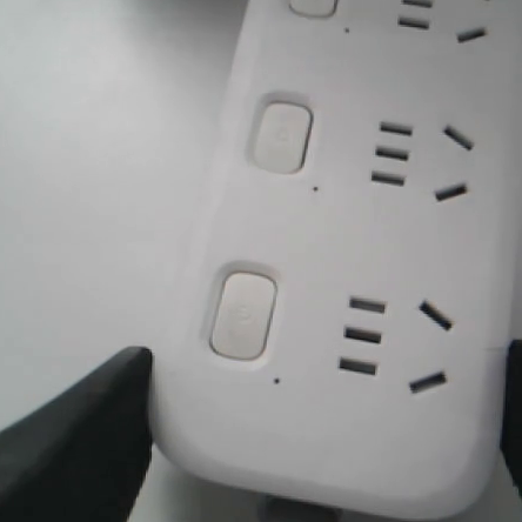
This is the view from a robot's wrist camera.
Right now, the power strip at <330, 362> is 13mm from the gripper tips.
